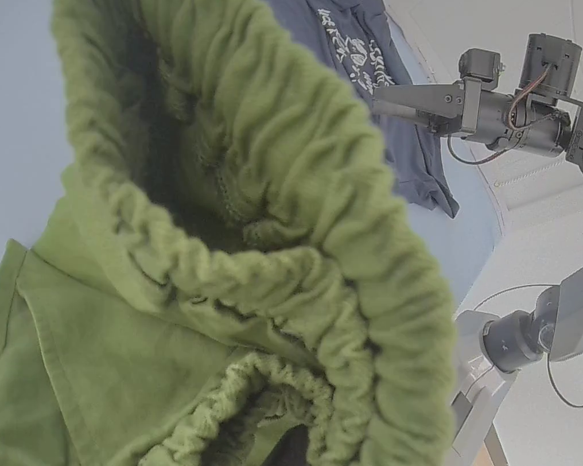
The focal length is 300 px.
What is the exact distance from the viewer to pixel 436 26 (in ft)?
2.127

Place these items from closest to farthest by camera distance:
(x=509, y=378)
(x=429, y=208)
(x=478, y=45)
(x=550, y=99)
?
(x=550, y=99) → (x=509, y=378) → (x=429, y=208) → (x=478, y=45)

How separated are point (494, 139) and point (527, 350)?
0.958 ft

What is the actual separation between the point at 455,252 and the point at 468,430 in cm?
31.7

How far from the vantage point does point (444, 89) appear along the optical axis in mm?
225

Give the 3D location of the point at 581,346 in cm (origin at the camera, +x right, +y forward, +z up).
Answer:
(35.0, 24.0, -12.9)

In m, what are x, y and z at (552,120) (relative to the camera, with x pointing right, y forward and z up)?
(0.248, 0.218, 0.121)

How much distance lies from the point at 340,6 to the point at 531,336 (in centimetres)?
68.6

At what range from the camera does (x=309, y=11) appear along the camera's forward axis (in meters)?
0.497

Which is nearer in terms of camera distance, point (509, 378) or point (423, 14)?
point (509, 378)

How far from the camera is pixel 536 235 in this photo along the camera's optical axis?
61.9cm

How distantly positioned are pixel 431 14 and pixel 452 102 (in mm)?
665

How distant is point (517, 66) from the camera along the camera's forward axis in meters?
0.542

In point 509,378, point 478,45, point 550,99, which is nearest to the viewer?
point 550,99

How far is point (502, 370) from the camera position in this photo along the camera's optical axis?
0.343 meters

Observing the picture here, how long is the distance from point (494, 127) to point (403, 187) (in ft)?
0.684

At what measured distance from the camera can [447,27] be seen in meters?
0.630

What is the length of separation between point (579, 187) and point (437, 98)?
2.055 feet

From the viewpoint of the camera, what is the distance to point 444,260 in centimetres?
48.2

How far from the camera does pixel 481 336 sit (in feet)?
1.231

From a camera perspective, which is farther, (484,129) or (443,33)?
(443,33)

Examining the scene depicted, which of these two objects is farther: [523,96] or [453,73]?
[453,73]

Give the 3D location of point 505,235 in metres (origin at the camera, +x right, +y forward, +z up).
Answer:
(0.554, 0.656, 0.009)
